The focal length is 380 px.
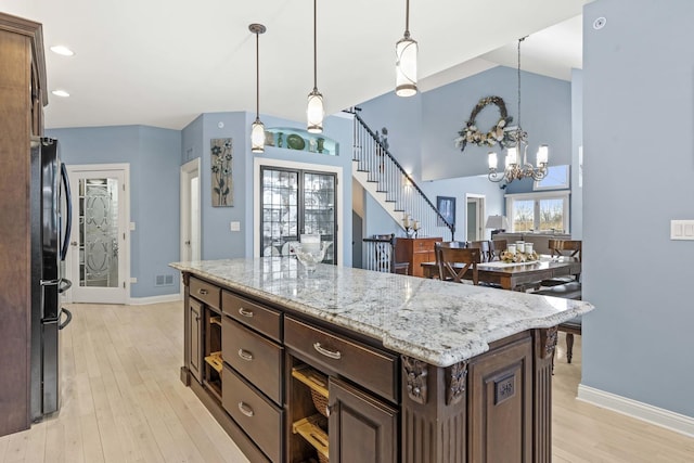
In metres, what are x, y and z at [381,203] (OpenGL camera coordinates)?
(0.70, 0.58, -7.74)

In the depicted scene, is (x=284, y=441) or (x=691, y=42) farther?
(x=691, y=42)

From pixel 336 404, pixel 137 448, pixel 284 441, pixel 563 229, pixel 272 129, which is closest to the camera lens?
pixel 336 404

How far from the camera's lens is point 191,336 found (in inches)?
109

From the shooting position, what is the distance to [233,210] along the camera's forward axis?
5.05m

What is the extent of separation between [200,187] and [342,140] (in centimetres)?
221

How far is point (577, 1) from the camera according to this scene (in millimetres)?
2523

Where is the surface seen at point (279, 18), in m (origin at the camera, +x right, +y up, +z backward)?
(-0.50, 1.56, -2.77)

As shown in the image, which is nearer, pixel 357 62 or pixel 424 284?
pixel 424 284

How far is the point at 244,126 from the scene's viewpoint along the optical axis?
5.02 meters

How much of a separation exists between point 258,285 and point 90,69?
3.29 m

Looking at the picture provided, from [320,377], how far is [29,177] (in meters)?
2.14

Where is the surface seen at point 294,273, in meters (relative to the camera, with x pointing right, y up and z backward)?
(-0.31, -0.25, -2.22)

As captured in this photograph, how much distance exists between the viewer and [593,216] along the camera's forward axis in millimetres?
2514

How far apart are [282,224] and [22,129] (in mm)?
3329

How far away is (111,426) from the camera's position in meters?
2.29

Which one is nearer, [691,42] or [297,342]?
[297,342]

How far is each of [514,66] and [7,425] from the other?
8.38 meters

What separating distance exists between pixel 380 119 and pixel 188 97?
571 centimetres

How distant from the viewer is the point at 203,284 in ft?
8.20

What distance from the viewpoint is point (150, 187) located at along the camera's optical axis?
5719mm

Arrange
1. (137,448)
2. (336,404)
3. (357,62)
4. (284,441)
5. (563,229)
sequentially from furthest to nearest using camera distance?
1. (563,229)
2. (357,62)
3. (137,448)
4. (284,441)
5. (336,404)

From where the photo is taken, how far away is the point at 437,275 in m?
4.05
